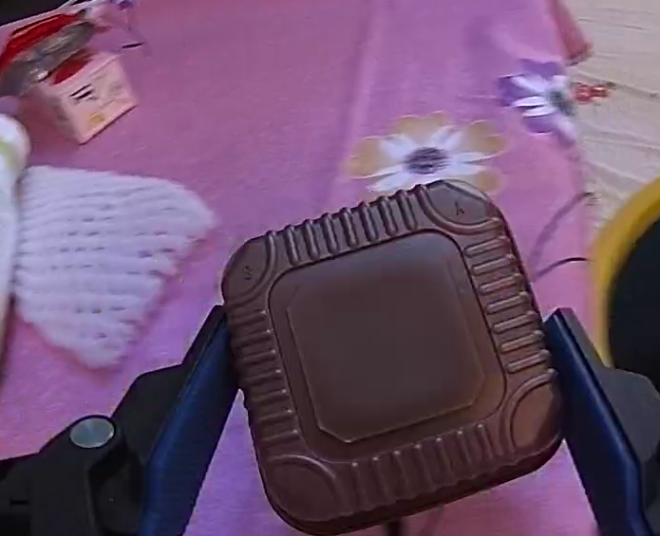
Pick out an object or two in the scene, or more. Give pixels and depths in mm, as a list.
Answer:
- brown square plastic tray (391, 369): 102 mm

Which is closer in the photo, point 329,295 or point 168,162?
point 329,295

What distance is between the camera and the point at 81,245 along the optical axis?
0.811 ft

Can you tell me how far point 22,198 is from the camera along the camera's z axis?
282 mm

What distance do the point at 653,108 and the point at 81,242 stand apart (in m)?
1.11

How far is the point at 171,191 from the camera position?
0.867 ft

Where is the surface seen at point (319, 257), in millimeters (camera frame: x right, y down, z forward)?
(-2, -2, 112)

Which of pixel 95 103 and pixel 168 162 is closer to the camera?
pixel 168 162

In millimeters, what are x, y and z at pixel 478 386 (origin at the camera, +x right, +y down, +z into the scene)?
(25, 21, 99)

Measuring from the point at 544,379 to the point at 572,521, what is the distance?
0.08 meters

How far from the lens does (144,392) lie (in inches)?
3.69

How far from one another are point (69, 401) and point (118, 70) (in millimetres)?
222

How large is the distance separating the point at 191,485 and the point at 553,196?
196 millimetres

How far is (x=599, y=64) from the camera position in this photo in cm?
115.0

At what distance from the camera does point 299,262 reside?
11.3 cm

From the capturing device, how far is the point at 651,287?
0.31 m

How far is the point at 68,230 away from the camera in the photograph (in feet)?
0.83

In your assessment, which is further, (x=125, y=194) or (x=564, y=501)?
(x=125, y=194)
